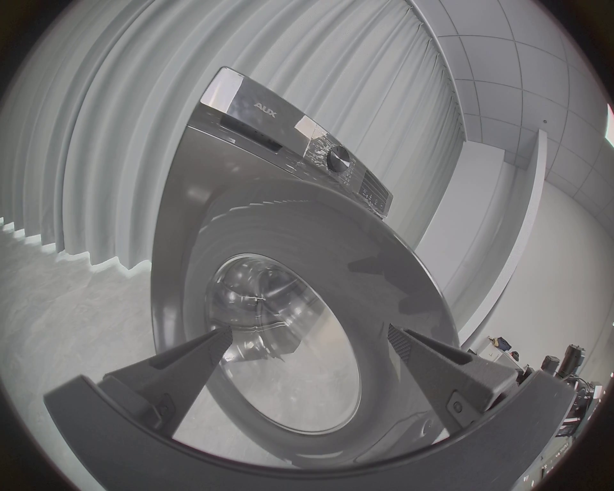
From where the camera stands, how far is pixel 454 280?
1793mm

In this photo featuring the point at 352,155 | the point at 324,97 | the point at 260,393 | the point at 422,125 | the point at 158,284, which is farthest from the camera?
the point at 422,125

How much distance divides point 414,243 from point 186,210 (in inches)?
99.75

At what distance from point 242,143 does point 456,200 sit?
9.123 ft

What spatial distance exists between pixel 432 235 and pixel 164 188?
277.7 cm

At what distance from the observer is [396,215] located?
5.057 ft

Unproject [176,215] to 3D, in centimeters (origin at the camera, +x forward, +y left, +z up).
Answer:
(25.4, 23.7, 5.4)

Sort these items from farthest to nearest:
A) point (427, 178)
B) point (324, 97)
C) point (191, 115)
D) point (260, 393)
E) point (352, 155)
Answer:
point (427, 178) > point (324, 97) > point (260, 393) > point (352, 155) > point (191, 115)

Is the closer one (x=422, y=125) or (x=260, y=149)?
(x=260, y=149)

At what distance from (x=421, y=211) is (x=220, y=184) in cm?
220.2

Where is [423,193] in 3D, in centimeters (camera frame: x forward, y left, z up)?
(162.6, -135.7, 60.2)

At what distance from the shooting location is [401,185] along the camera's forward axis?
53.25 inches

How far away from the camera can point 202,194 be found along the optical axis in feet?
0.860

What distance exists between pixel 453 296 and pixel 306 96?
108.78 inches

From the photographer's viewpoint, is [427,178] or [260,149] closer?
[260,149]

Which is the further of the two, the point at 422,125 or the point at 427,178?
the point at 427,178

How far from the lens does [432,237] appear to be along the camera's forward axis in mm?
2054

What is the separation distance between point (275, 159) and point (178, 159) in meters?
0.173

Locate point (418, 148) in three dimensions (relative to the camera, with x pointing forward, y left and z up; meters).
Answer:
(1.234, -1.056, 0.909)

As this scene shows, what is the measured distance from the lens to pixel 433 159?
4.677 ft

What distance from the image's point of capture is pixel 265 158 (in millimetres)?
282

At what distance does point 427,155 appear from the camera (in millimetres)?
1346

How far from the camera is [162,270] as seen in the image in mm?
280
